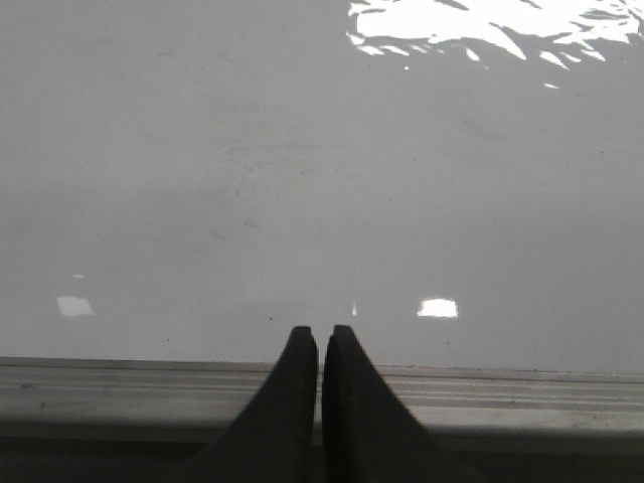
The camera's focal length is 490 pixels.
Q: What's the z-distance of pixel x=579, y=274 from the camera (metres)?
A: I'd estimate 0.172 m.
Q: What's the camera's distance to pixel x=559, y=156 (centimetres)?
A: 17.4 cm from the camera.
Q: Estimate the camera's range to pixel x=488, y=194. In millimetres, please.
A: It's roughly 174 mm from the lens.
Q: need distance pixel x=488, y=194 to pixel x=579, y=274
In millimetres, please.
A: roughly 41 mm
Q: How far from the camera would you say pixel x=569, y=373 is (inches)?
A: Estimated at 6.7 in.
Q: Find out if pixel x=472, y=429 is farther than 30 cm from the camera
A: Nope.
